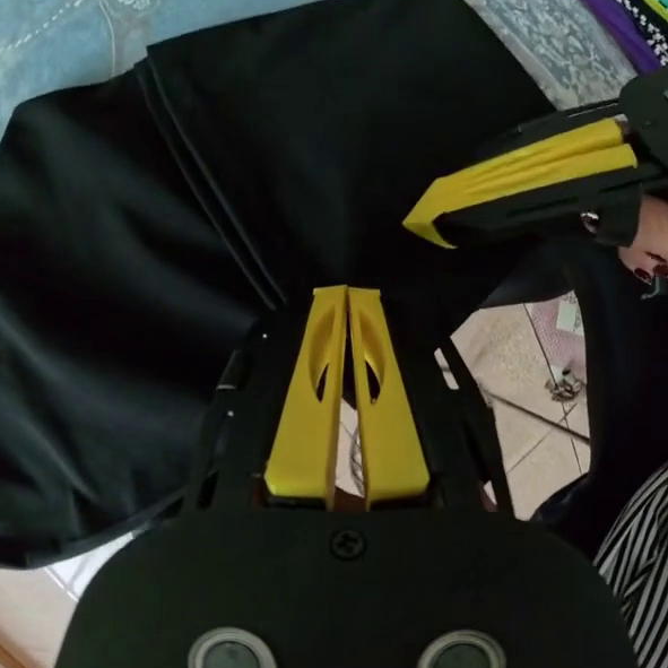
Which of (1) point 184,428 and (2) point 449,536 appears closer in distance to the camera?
(2) point 449,536

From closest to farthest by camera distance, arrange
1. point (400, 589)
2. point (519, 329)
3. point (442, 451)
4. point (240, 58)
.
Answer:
point (400, 589) → point (442, 451) → point (240, 58) → point (519, 329)

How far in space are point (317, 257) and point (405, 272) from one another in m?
0.082

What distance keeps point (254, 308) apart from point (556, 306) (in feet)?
4.559

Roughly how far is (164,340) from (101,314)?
0.216 feet

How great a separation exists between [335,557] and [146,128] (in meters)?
0.330

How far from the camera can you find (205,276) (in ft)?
0.809

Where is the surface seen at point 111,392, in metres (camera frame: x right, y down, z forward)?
(-0.195, 0.055, 0.239)

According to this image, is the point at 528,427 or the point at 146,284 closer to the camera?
the point at 146,284

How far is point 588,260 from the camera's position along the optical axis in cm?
39.3

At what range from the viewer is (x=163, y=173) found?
0.230 metres

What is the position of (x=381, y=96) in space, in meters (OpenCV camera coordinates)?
(0.044, -0.230, 0.254)

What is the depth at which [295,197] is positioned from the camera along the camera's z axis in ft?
0.835

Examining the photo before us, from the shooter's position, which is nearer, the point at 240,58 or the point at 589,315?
the point at 240,58

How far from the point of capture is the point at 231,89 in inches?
8.96

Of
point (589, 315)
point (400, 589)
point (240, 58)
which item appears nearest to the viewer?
point (400, 589)

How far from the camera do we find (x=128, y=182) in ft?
0.737

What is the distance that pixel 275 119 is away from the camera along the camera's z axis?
241 mm

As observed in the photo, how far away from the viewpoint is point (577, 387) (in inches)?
50.18

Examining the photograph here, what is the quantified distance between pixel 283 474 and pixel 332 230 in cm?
23.2

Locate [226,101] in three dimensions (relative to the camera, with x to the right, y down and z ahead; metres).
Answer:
(-0.100, -0.206, 0.230)

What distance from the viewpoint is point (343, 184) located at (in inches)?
10.26

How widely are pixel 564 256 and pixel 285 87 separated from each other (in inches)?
19.62
